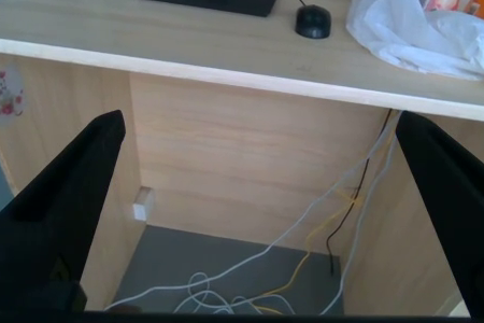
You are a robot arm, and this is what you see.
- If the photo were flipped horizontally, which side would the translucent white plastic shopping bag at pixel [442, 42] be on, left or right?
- left
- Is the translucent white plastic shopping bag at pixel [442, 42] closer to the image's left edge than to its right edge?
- no
